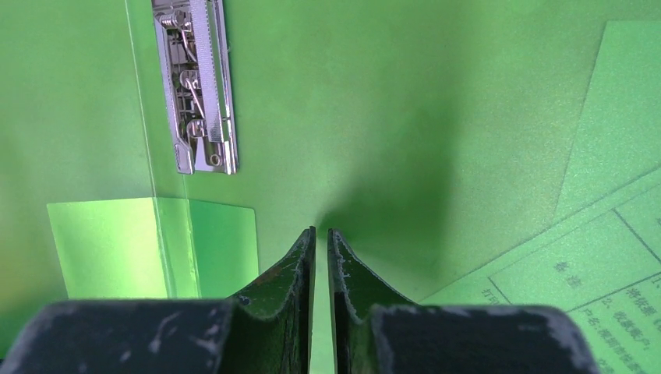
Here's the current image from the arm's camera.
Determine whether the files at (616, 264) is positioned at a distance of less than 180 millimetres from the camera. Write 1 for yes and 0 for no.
1
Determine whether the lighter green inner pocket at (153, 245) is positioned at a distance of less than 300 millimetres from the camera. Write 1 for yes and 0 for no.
1
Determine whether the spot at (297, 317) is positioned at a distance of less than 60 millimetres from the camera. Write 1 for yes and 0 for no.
0
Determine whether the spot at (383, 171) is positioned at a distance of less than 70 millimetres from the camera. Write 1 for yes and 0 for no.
0
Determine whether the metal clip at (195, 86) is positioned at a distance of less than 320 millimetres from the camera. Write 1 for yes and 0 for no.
1
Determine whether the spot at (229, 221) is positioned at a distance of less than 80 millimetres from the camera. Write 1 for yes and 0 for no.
0
